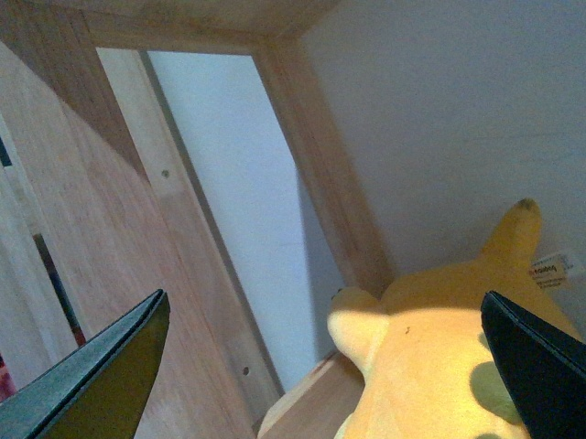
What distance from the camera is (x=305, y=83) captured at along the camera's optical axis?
1.269ft

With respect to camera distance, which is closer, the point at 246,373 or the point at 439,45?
the point at 439,45

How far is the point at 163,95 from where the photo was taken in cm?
59.9

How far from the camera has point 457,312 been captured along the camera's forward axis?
0.204 m

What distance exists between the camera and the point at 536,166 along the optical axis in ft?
0.958

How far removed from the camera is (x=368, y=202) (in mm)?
399

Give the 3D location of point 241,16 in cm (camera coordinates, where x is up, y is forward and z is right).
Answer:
(18.0, 31.4, -4.5)

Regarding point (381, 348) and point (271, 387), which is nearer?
point (381, 348)

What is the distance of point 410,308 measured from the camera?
22.8cm

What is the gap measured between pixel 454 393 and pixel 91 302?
0.604ft

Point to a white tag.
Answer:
(551,271)

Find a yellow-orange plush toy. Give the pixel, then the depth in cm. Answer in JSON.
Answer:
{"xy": [430, 367], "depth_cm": 17.3}

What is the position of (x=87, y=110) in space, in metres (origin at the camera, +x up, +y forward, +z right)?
(0.066, 0.210, -0.120)

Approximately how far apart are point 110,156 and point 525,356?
218 millimetres

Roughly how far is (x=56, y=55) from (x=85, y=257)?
11.7cm

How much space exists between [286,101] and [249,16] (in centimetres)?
8.3

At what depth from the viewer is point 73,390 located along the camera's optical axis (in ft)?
0.213

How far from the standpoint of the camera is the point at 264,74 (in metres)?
0.356

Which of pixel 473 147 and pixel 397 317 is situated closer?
pixel 397 317
